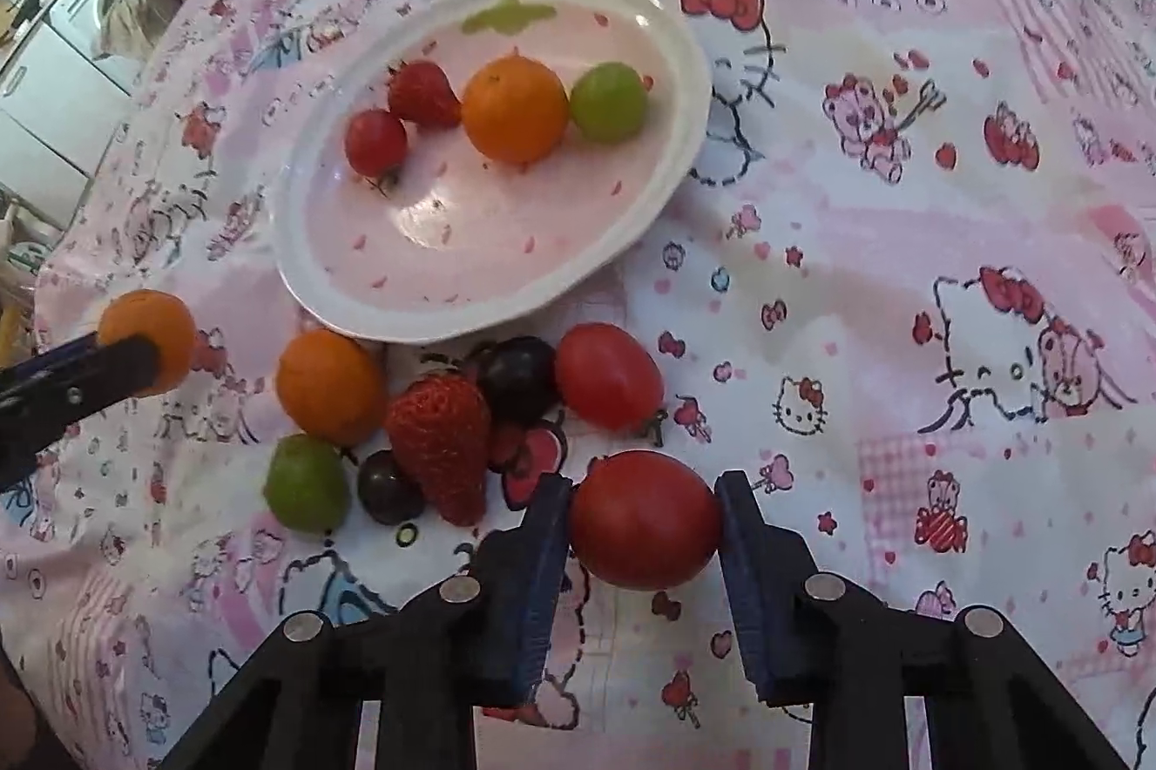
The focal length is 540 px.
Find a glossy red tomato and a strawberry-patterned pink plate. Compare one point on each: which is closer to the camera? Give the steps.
Glossy red tomato: pixel (645, 518), depth ≈ 10.6 cm
Strawberry-patterned pink plate: pixel (334, 287), depth ≈ 18.6 cm
Comparison: 10.6 < 18.6
Answer: glossy red tomato
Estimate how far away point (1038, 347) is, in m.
0.132
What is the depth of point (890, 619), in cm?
6.6
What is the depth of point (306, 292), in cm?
18.0
